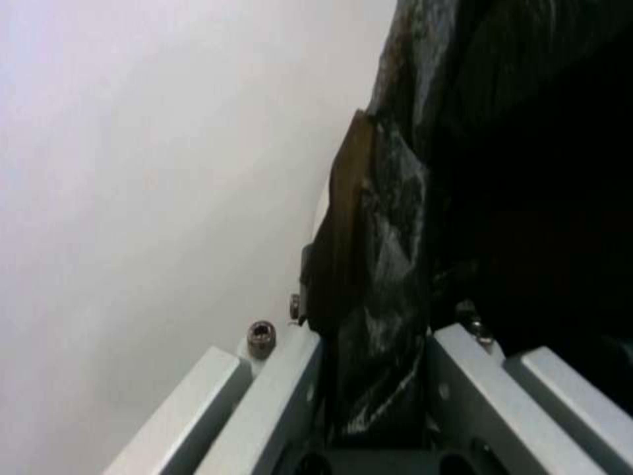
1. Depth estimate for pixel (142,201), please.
21.8 centimeters
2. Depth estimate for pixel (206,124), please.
23.1 centimeters
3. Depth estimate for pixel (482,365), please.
9.3 centimeters
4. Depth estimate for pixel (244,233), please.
22.8 centimeters
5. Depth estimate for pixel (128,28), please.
22.6 centimeters
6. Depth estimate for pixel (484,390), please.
8.6 centimeters
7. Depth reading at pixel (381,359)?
10.1 centimeters
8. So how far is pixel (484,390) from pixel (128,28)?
26.7 centimeters
